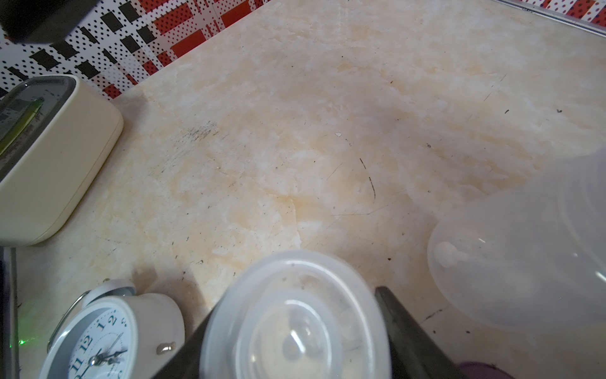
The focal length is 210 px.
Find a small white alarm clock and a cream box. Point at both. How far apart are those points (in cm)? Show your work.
Small white alarm clock: pixel (98, 344), depth ~ 15.8 cm
Cream box: pixel (65, 157), depth ~ 25.0 cm
Offset across the image ~ 19.3 cm
Depth offset = 25.0 - 15.8 = 9.2 cm
Distance = sqrt(offset across the image**2 + depth offset**2) = sqrt(19.3**2 + 9.2**2) = 21.4 cm
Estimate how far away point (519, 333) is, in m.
0.16
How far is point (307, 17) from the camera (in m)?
0.37
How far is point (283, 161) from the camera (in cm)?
25.2
